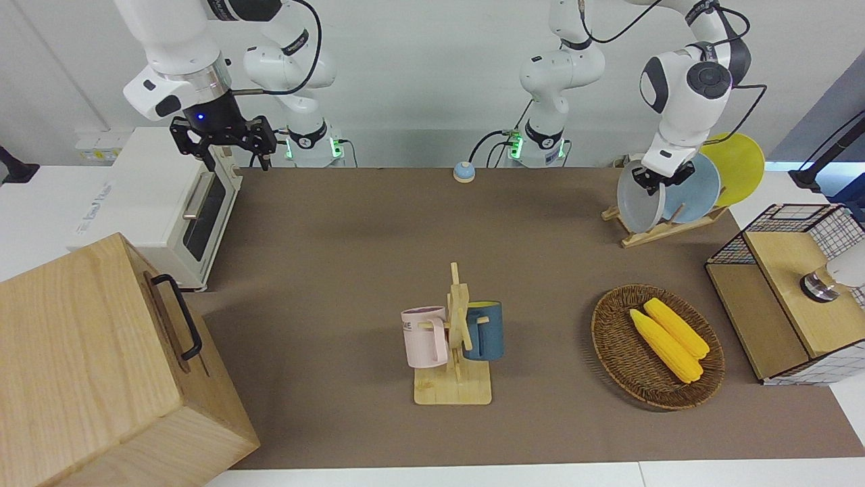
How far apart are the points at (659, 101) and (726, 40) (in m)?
0.157
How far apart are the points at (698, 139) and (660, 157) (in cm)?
6.8
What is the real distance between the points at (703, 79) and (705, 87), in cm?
1.6
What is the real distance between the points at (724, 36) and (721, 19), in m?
0.035
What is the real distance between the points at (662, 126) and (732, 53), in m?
0.160
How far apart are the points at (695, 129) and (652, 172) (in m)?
0.179
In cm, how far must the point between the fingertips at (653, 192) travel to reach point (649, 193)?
1.7
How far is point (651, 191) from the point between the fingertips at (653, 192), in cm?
2.3
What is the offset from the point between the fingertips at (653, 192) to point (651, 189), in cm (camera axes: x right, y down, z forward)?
-1.6, -0.4, -2.3
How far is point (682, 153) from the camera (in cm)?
80.5
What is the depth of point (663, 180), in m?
0.954
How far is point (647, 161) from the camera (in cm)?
82.8
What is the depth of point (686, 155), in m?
0.803
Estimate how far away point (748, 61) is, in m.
0.757
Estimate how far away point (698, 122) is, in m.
0.735
